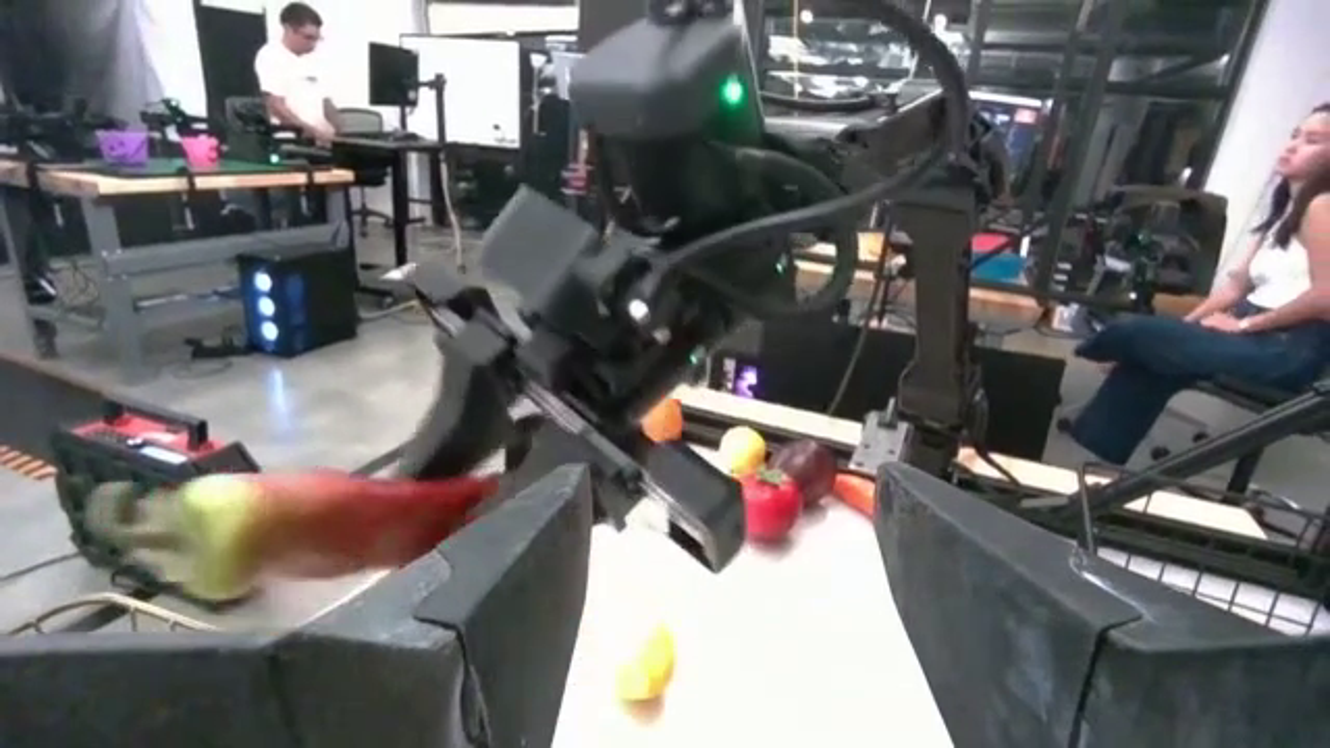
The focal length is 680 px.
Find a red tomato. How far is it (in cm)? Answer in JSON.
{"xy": [774, 501], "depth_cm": 62.8}
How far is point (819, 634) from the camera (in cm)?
53.0
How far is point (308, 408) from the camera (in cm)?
273.9
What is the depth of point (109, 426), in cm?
164.4
